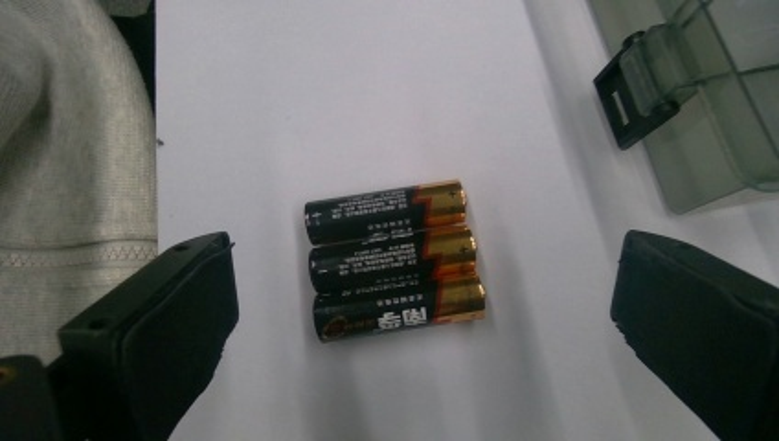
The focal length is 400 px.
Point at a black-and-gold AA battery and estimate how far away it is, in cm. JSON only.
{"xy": [401, 210], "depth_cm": 11.9}
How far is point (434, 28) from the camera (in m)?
0.153
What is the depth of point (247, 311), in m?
0.127
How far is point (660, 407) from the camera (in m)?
0.115
